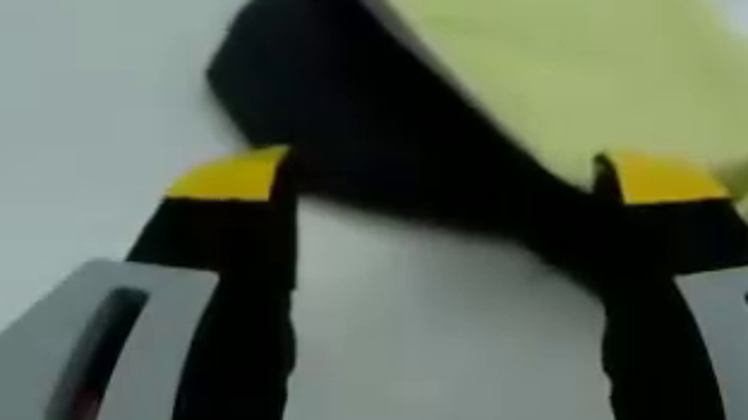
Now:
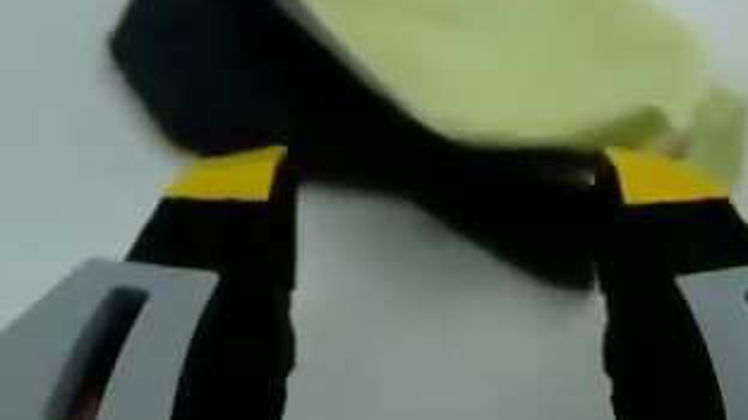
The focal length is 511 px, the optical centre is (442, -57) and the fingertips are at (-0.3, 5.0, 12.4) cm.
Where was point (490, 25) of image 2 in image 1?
[593, 58]
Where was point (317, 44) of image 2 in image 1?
[427, 70]
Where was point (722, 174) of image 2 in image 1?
out of view
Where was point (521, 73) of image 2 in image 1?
[627, 110]
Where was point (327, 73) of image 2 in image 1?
[437, 101]
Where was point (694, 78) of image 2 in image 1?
out of view
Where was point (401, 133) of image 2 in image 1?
[507, 167]
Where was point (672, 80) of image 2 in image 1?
out of view
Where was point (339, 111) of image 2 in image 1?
[445, 142]
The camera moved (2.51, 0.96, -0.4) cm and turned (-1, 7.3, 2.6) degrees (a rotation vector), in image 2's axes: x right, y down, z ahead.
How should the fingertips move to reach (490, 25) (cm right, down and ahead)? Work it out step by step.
Same point in image 1: (593, 58)
Lens distortion: too large to triangulate
Depth by eye ≈ 29.1 cm
Right of the camera = (x − centre x) × depth / focal length = (490 − 442) × 29.1 / 511 = 2.7 cm
Down from the camera = (y − centre y) × depth / focal length = (25 − (-57)) × 29.1 / 511 = 4.7 cm
From the fingertips = (right, down, depth) − fingertips = (2.7, 4.7, 29.1) − (-0.3, 5.0, 12.4) = (3.0, -0.3, 16.7) cm
Between the fingers? no
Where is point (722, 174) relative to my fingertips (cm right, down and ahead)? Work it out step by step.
Same point in image 1: out of view, so can't triangulate
Depth by eye ≈ 23.0 cm
Right of the camera ≈ 15.5 cm
Down from the camera ≈ 12.8 cm
From the fingertips = (right, down, depth) − fingertips = (15.5, 12.8, 23.0) − (-0.3, 5.0, 12.4) = (15.8, 7.8, 10.6) cm
Between the fingers? no
